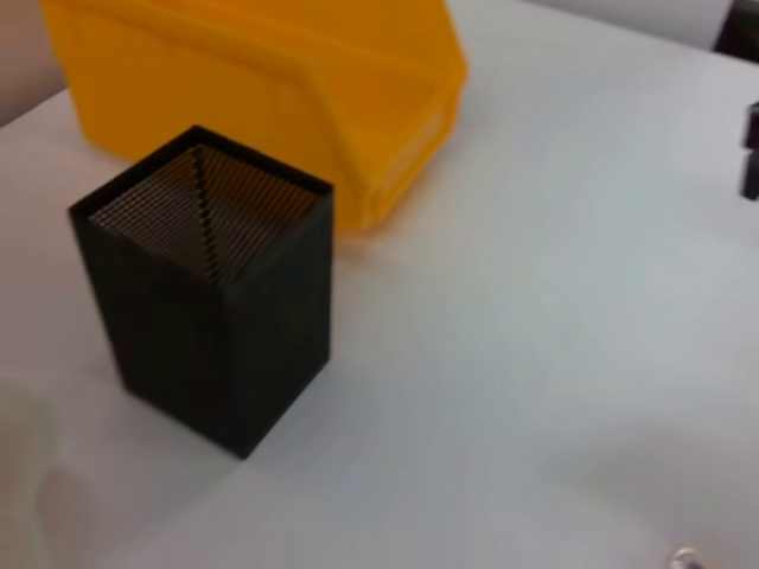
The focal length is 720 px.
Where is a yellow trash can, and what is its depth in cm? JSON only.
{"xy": [301, 109], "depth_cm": 35.2}
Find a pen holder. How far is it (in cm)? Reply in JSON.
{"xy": [206, 242], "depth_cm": 33.9}
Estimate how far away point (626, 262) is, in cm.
42.6
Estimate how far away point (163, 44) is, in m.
0.369
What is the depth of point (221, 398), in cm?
28.7
